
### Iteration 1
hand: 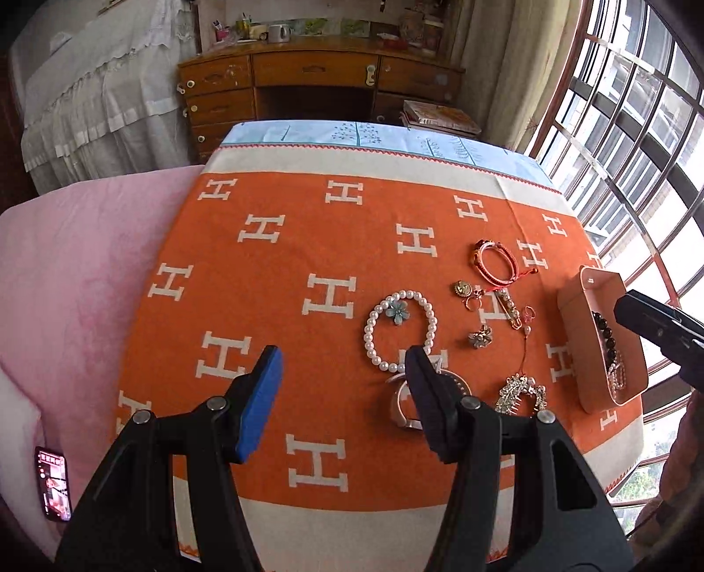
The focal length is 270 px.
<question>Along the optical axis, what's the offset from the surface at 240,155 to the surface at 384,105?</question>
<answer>567 mm</answer>
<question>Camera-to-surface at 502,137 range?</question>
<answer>626 mm</answer>
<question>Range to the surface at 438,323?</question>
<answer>242 mm</answer>

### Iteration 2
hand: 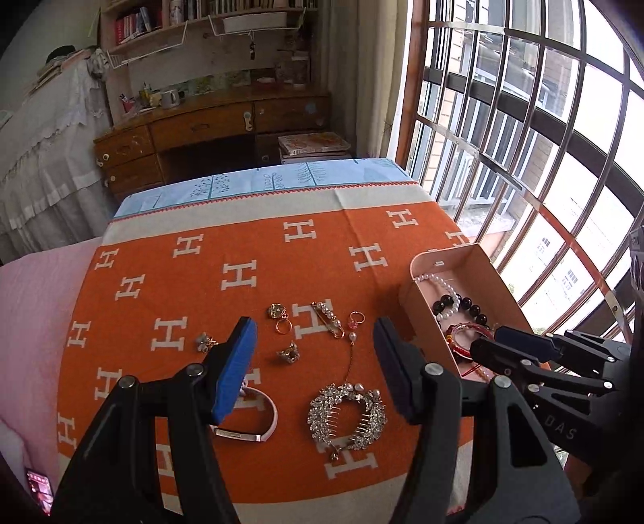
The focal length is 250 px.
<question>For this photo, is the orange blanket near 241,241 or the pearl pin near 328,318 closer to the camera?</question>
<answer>the pearl pin</answer>
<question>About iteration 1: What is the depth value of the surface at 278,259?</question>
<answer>271 mm</answer>

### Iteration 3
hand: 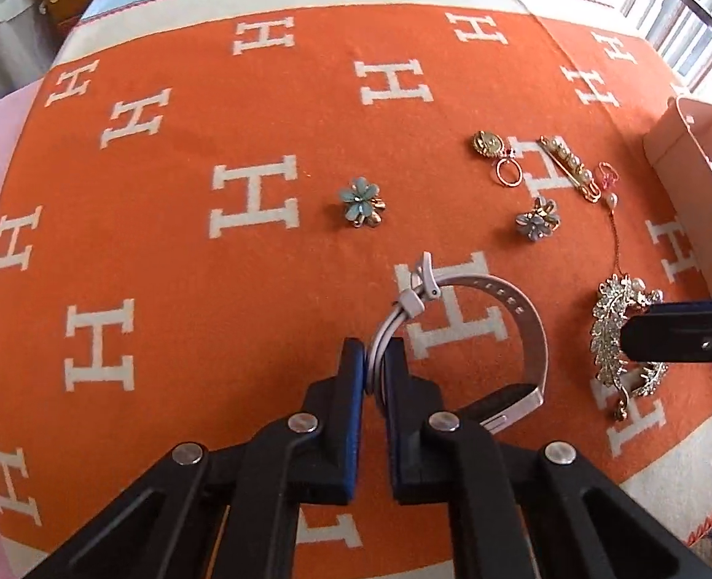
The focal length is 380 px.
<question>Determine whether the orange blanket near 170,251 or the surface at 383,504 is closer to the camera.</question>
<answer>the surface at 383,504</answer>
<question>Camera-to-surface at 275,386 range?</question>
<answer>156 mm</answer>
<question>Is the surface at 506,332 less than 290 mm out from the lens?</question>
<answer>yes</answer>

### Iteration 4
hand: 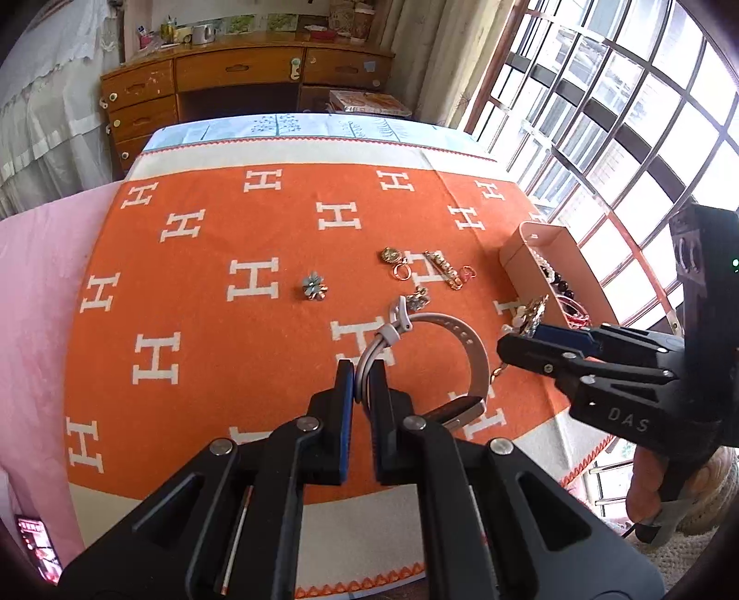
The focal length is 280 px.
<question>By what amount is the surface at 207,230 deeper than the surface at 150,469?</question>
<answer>128 mm</answer>
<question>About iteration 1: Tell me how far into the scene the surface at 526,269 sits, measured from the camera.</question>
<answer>287 mm</answer>
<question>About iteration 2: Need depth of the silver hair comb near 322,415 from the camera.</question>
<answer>184 mm</answer>
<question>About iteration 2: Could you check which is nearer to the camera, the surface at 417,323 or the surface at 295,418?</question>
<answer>the surface at 295,418</answer>
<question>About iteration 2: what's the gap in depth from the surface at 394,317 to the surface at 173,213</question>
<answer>133 mm</answer>
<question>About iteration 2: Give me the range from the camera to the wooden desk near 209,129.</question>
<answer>941 mm</answer>
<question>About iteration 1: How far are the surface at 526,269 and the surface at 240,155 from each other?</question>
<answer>447 mm</answer>
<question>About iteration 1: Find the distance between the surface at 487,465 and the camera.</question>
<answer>46 mm</answer>
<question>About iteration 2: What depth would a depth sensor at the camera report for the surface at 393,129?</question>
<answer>652 mm</answer>
